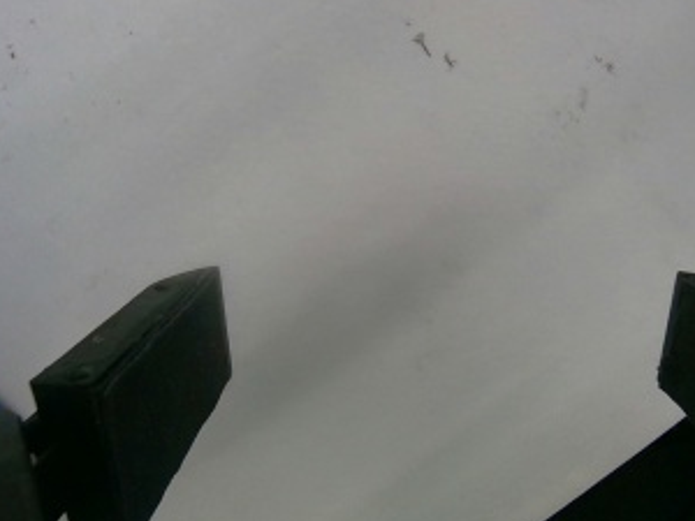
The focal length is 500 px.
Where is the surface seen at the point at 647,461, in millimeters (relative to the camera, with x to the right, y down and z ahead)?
(112, 76, 178)

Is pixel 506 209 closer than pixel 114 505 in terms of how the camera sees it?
No

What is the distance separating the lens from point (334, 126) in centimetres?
16.2

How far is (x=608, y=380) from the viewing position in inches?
6.86

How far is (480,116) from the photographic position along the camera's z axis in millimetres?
161

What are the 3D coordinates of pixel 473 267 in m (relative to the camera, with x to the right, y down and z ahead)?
(0.043, 0.002, 0.169)

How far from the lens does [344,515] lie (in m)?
0.183

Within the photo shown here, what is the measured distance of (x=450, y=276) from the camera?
169 millimetres

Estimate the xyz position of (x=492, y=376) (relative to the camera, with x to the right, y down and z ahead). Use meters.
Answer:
(0.051, 0.041, 0.174)

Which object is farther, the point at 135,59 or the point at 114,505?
the point at 135,59

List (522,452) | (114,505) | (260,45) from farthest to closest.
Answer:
(522,452) > (260,45) > (114,505)

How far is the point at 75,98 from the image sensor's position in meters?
0.162

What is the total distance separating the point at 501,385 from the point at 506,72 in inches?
4.20

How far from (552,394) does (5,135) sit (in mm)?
199

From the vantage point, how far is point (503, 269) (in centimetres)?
16.8

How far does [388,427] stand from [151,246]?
0.330 feet

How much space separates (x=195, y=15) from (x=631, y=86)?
5.58 inches

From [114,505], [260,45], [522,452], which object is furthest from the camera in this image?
[522,452]

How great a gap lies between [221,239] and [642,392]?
0.521 feet

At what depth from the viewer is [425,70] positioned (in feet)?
0.521

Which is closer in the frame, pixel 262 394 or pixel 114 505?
pixel 114 505

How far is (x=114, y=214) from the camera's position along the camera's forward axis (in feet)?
0.549

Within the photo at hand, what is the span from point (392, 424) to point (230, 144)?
0.110 metres
